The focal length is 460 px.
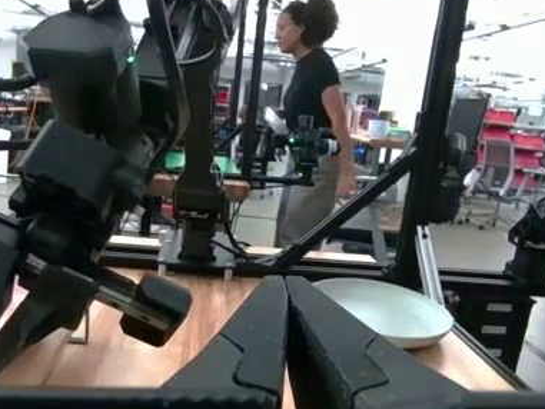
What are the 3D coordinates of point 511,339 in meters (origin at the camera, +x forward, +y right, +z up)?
(0.823, 0.416, -0.237)

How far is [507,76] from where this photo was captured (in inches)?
200.19

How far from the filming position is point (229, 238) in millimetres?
798

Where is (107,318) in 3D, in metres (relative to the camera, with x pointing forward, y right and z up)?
(0.553, -0.202, -0.140)

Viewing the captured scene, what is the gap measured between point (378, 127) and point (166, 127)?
3.650m

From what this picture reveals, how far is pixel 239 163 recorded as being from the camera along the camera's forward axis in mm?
2154

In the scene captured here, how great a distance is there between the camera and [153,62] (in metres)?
0.397

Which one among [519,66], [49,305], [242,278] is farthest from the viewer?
[519,66]

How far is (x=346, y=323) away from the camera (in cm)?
7.9

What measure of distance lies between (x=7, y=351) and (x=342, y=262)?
0.657m

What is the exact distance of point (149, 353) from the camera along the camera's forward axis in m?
0.488

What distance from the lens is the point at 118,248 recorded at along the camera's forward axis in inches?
30.63

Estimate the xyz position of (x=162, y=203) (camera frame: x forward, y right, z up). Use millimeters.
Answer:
(1824, -440, 2)

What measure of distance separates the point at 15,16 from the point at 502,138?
17.659 ft

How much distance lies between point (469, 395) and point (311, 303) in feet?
0.169

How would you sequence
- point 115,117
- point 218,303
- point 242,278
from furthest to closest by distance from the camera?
point 242,278 > point 218,303 > point 115,117

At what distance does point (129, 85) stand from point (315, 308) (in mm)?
264

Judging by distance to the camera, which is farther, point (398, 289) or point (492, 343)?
point (492, 343)

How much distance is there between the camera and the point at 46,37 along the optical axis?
0.880 ft

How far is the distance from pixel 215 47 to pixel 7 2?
5.189 m

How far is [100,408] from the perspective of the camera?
1.30 inches

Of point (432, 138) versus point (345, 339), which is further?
point (432, 138)
